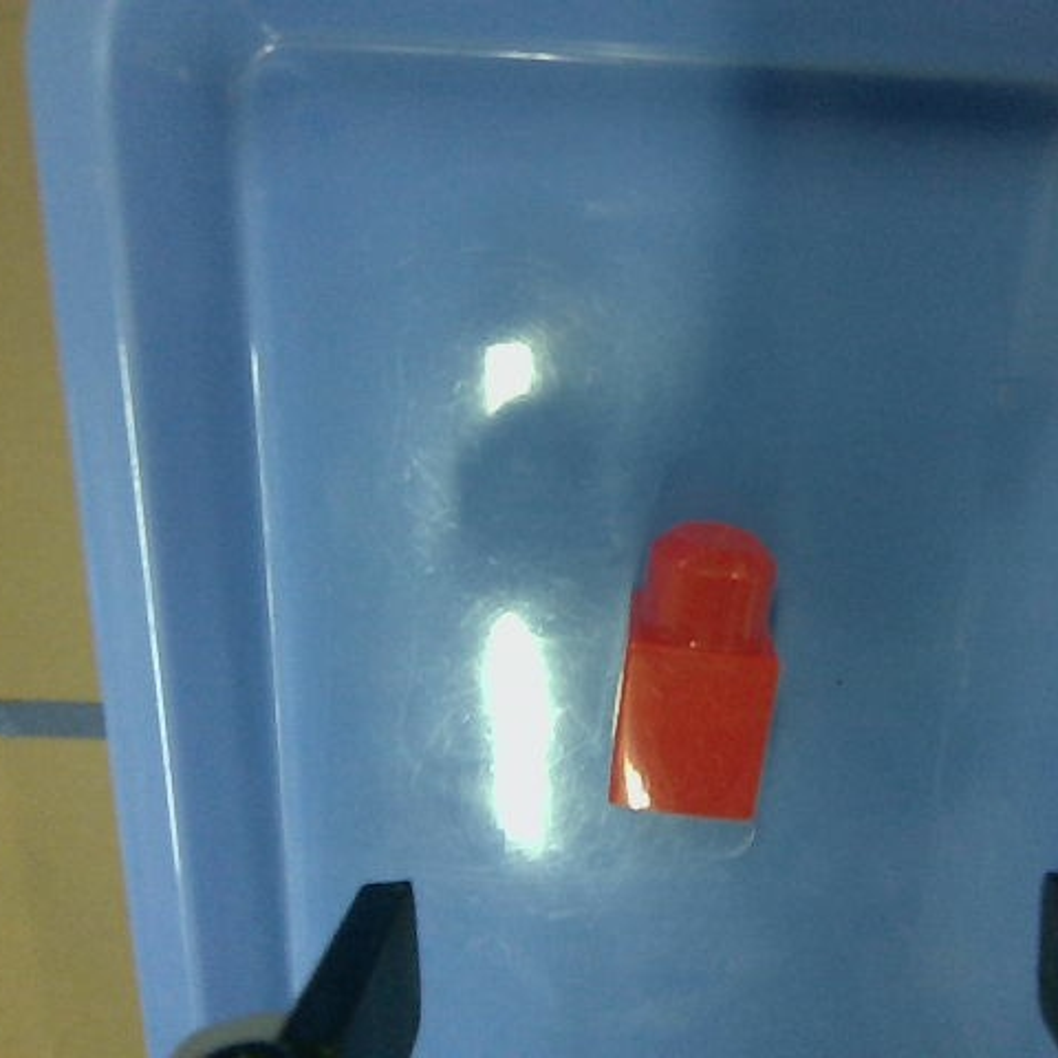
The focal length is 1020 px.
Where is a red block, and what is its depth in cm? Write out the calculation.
Position in the image: (695, 695)
Opposite edges: (681, 814), (720, 525)
Size in the image = √((720 − 681)² + (814 − 525)²) = 292 px
True size ≈ 6.1 cm
Distance from the camera = focal length × true size ÷ size in the image = 1020 × 6.1 ÷ 292 = 21.3 cm
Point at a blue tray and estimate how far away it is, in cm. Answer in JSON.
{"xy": [133, 549], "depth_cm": 20.1}
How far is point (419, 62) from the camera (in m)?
0.20
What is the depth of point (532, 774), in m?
0.24
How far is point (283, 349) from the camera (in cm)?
21.4
